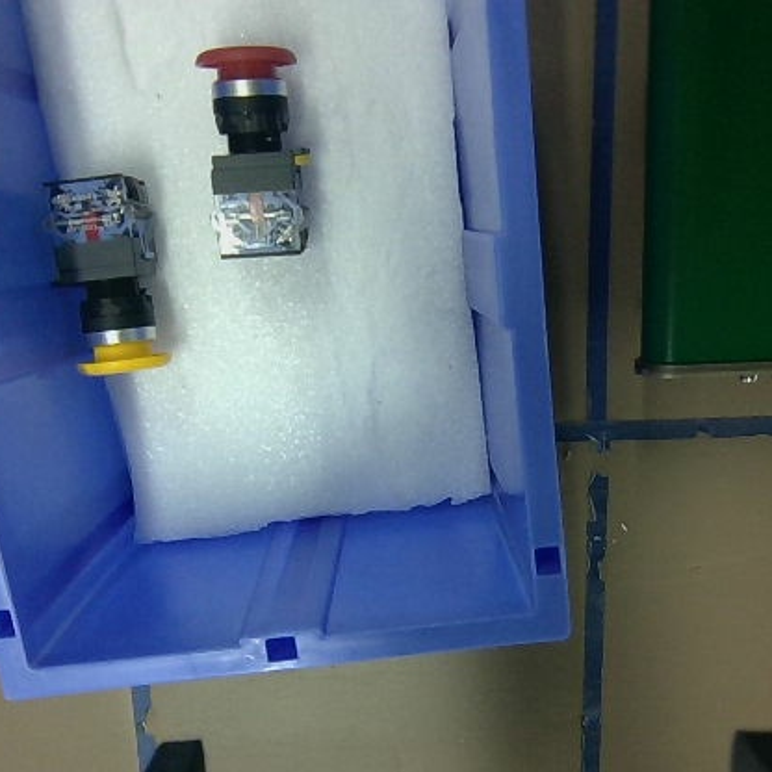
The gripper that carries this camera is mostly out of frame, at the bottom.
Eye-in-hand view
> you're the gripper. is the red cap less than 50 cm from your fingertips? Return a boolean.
True
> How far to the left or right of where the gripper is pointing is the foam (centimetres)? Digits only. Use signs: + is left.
4.7
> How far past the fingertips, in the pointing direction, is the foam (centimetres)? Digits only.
23.5
